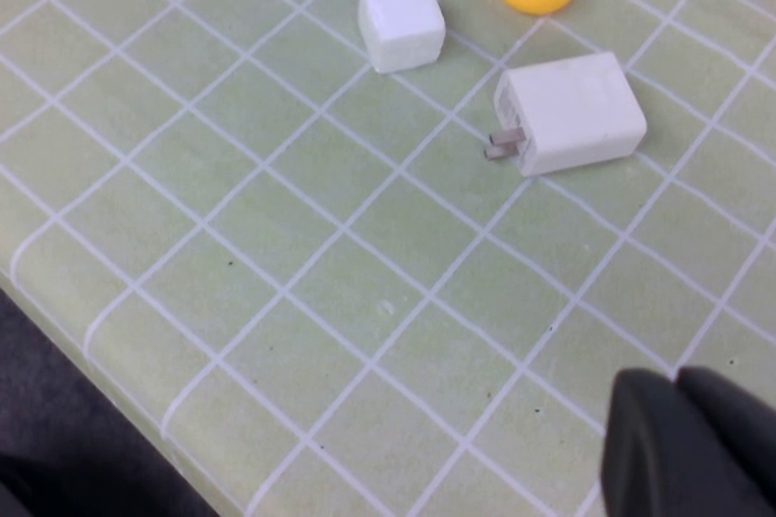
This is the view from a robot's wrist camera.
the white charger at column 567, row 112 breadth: 6.0 cm.
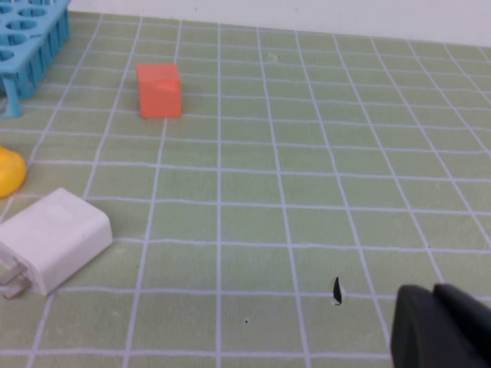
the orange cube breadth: 3.7 cm.
